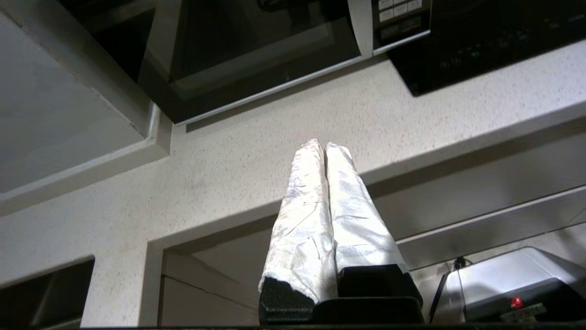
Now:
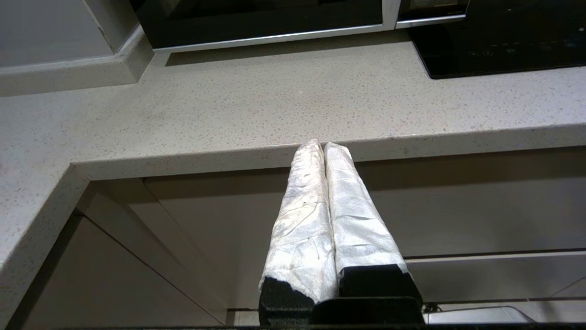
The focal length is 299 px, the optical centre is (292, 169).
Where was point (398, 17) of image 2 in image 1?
[374, 46]
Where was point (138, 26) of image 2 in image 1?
[154, 105]
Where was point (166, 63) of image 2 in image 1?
[186, 129]
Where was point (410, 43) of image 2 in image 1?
[388, 62]
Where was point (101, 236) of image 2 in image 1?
[182, 286]
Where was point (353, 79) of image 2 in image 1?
[349, 113]
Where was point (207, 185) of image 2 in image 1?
[253, 227]
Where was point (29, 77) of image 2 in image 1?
[83, 174]
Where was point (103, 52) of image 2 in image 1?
[136, 139]
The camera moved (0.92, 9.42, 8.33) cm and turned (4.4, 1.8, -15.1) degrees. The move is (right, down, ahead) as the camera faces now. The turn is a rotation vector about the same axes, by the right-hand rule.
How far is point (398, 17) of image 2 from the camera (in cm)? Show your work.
In image 1: (374, 46)
Lens distortion: small
Without the rotation = (374, 46) rotated by (-4.4, -1.8, 15.1) degrees = (387, 96)
Shift in y = 96 - 17 = 79 px
Pixels from centre = 96 - 169 = -73 px
Depth = (focal length * move down - pixels from centre * move ahead) / shift = (299 * 9.42 - (-73) * 8.33) / 79 = (2816.58 - (-608.09)) / 79 = 3424.67 / 79 = 43.4 cm
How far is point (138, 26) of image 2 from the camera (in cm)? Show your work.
In image 1: (154, 105)
Lens distortion: small
Without the rotation = (154, 105) rotated by (-4.4, -1.8, 15.1) degrees = (164, 93)
Shift in y = 93 - 26 = 67 px
Pixels from centre = 93 - 169 = -76 px
Depth = (focal length * move down - pixels from centre * move ahead) / shift = (299 * 9.42 - (-76) * 8.33) / 67 = (2816.58 - (-633.08)) / 67 = 3449.66 / 67 = 51.5 cm
